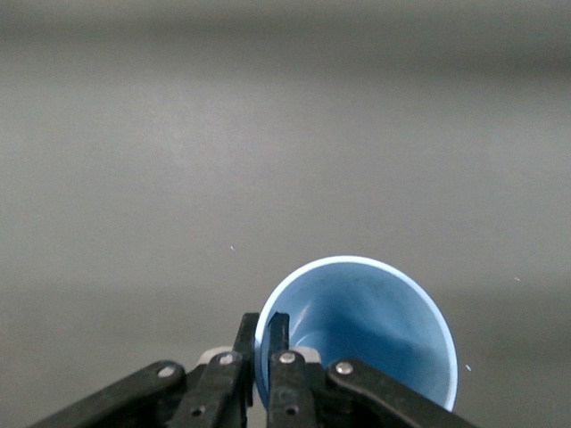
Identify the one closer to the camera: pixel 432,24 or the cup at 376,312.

the cup at 376,312

